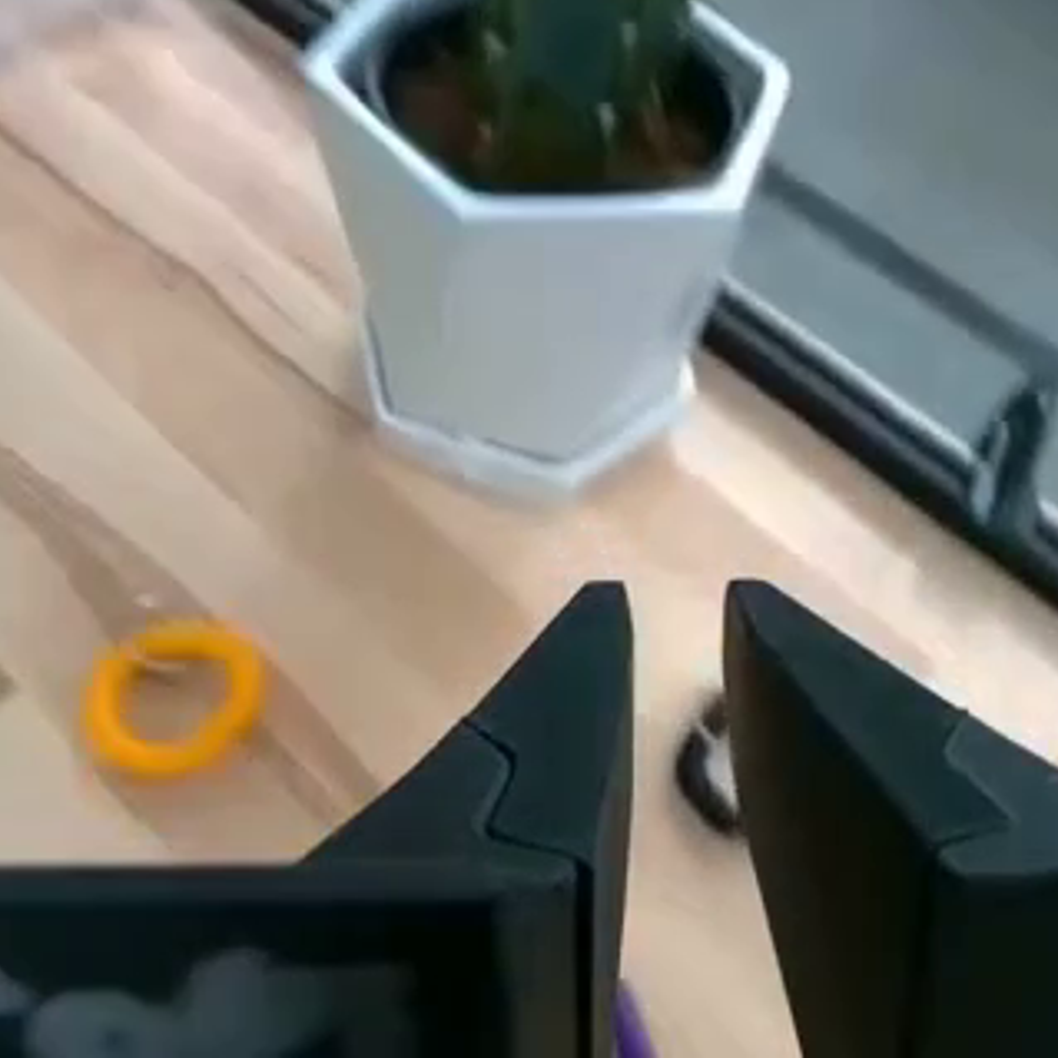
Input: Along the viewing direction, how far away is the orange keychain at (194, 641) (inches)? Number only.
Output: 13.3
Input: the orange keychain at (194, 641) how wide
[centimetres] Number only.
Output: 5.1
